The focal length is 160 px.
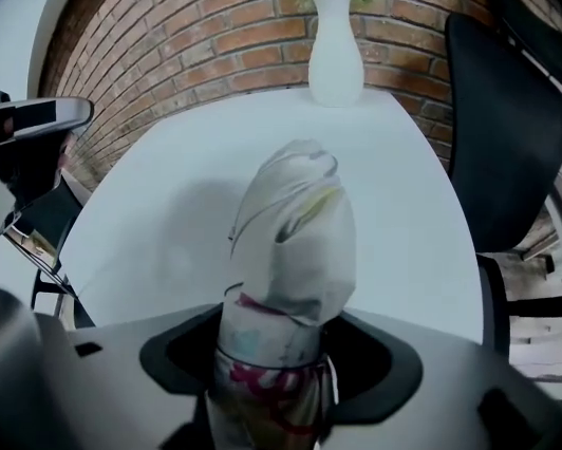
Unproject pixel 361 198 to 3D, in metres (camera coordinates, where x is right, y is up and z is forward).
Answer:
(0.079, 0.026, 0.146)

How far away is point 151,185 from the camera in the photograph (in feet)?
0.750

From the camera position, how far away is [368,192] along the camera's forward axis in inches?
5.84

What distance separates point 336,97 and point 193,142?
0.940ft

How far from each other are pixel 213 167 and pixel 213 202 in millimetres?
71

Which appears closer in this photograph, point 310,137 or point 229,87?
point 310,137

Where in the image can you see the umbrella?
(294, 242)

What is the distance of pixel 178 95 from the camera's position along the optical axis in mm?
395

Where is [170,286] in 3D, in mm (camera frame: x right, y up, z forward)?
(-106, -60, 128)

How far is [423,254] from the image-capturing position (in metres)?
0.108

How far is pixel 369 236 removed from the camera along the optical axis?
126 millimetres

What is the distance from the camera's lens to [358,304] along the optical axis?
0.100m

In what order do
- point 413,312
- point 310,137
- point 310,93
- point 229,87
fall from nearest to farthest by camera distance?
point 413,312, point 310,137, point 310,93, point 229,87

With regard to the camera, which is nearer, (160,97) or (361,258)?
(361,258)

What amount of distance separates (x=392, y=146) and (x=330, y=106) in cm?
14.9

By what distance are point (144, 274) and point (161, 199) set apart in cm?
11.5

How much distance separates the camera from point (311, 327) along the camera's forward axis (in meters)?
0.060

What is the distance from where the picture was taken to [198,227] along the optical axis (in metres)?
0.159

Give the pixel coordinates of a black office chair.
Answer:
[510,116]
